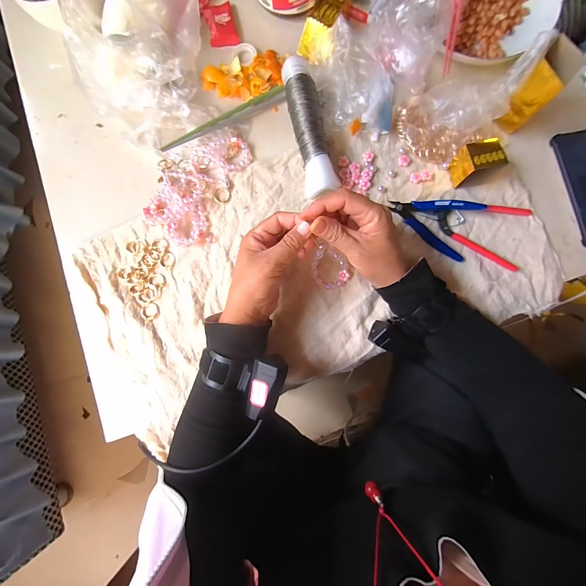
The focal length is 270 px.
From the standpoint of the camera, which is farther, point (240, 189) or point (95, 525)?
point (95, 525)

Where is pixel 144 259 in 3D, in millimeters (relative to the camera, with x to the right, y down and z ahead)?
(-208, -46, 381)

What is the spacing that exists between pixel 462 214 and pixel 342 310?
21.1cm

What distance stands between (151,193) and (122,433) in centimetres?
33.0

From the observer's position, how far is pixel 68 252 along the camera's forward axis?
1.245 ft

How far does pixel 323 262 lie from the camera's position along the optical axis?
14.72 inches

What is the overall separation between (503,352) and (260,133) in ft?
1.41

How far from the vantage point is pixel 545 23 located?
37.0 cm

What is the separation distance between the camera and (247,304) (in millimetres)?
292

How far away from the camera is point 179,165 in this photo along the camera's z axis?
0.40 m

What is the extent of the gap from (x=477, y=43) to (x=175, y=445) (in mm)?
672

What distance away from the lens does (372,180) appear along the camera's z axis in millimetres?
377

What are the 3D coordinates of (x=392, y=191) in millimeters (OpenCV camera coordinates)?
(139, -142, 375)

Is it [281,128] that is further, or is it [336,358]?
[281,128]

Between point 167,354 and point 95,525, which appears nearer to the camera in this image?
point 167,354

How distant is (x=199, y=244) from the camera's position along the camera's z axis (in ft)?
1.25

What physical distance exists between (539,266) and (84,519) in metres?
1.33

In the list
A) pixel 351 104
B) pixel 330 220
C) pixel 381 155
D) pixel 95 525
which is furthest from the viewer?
pixel 95 525

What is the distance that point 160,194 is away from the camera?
38.5cm

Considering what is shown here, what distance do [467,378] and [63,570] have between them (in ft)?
4.22

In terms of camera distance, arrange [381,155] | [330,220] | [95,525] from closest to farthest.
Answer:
1. [330,220]
2. [381,155]
3. [95,525]

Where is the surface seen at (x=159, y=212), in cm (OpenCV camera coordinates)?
(-18.6, -11.3, 38.2)

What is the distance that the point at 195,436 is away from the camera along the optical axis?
29.7 cm
